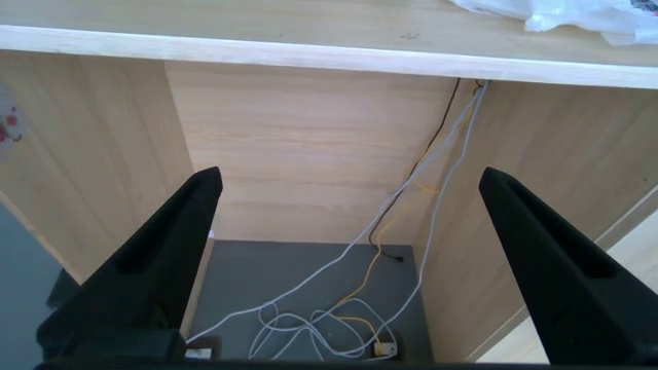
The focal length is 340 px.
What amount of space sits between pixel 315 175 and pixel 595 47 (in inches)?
31.65

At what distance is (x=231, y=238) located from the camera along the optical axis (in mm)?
1251

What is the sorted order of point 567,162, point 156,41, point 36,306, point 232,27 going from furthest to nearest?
1. point 36,306
2. point 567,162
3. point 232,27
4. point 156,41

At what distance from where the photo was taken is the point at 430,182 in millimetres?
1035

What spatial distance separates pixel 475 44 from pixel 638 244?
1.229 ft

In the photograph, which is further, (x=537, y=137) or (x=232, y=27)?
(x=537, y=137)

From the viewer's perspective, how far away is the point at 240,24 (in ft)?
0.91

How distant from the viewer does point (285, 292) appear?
114.2 cm

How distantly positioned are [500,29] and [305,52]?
7.05 inches

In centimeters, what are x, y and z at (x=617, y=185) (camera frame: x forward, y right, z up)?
(46.3, 37.7, 1.0)

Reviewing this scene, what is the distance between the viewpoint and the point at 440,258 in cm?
102.5

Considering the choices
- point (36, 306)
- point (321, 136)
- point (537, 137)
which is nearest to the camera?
point (537, 137)

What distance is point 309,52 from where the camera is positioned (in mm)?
247

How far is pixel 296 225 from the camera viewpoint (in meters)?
1.20

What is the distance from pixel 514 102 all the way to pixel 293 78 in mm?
475

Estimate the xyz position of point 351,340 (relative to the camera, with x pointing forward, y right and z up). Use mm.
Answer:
(1059, 62, -449)

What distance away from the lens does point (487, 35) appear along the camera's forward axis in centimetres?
29.6

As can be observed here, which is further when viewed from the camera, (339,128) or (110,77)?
(339,128)

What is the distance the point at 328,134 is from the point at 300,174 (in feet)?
0.55

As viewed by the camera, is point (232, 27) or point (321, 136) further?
point (321, 136)

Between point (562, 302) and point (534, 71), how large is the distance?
225mm

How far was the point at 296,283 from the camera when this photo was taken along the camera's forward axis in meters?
1.16

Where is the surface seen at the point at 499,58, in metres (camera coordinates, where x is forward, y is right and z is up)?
(0.252, 0.121, 0.097)
